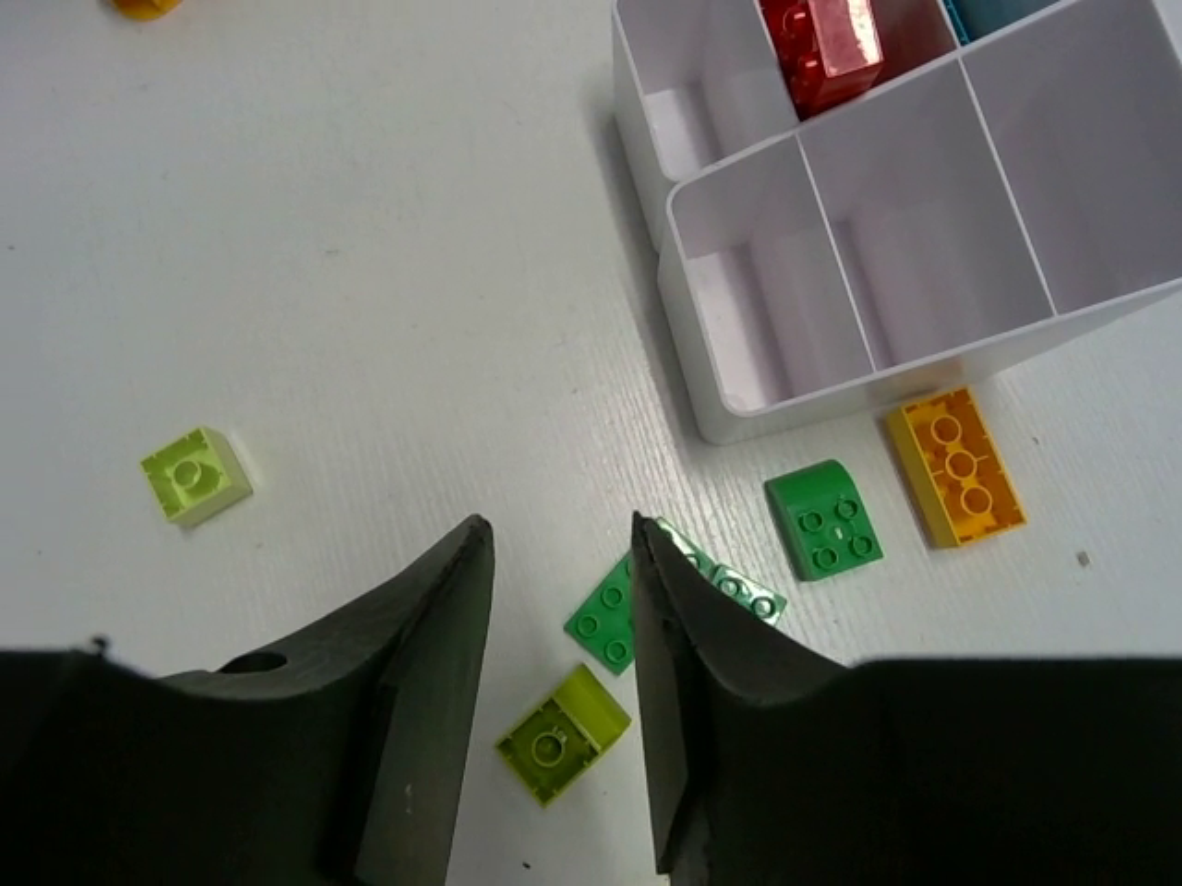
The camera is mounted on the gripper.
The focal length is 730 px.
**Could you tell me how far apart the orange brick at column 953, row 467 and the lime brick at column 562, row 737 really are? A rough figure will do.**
approx. 20 centimeters

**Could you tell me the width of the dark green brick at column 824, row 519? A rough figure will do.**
approx. 4 centimeters

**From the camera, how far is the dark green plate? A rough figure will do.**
approx. 31 centimeters

